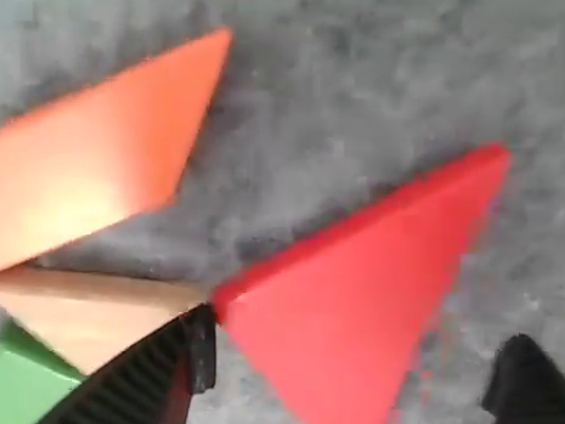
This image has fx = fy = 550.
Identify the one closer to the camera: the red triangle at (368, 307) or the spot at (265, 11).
I'd say the spot at (265, 11).
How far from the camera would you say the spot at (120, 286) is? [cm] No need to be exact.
It's 12 centimetres away.
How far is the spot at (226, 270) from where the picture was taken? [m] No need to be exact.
That's 0.13 metres.
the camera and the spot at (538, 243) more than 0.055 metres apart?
yes
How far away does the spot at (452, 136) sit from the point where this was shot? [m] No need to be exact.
Somewhere near 0.11 metres.
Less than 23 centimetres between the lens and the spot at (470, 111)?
yes
